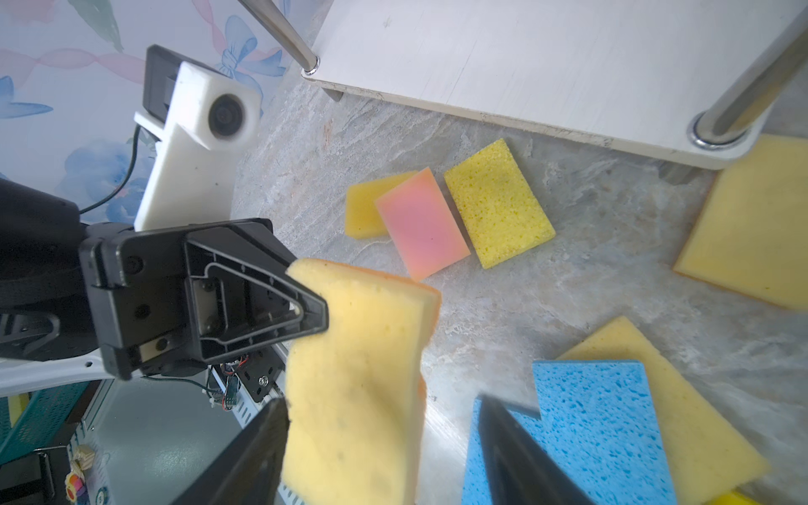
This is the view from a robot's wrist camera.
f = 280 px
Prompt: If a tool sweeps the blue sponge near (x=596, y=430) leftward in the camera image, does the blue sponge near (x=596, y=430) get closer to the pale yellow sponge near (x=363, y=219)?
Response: yes

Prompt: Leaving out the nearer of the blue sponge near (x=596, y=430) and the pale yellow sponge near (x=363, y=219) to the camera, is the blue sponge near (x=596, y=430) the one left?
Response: no

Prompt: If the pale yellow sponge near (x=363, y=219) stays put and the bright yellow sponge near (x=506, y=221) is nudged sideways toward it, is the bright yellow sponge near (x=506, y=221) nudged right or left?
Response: left

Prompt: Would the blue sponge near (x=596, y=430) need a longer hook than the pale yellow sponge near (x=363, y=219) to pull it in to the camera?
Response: no

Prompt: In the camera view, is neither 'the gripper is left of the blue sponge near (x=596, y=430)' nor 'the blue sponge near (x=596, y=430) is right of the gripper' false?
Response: yes

